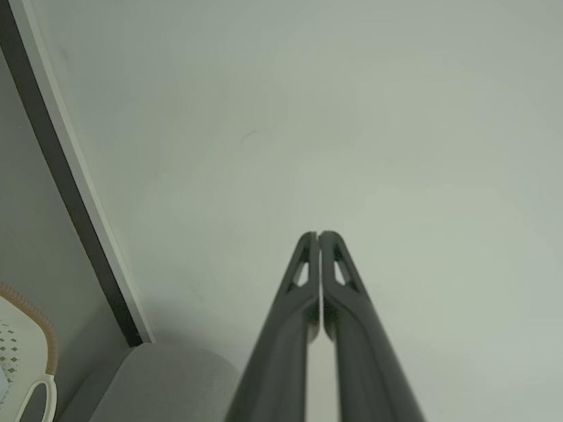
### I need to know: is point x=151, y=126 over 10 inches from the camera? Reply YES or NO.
YES.

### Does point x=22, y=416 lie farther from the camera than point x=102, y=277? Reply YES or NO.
NO.

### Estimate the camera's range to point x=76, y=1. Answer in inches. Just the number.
19.9

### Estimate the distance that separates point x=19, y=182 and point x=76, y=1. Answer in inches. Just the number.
12.1

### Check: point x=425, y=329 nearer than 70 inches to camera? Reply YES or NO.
YES.

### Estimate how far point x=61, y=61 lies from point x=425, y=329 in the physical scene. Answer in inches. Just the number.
34.9

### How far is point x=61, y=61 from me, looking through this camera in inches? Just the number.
21.8

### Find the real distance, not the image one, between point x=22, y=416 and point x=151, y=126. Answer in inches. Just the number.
21.0

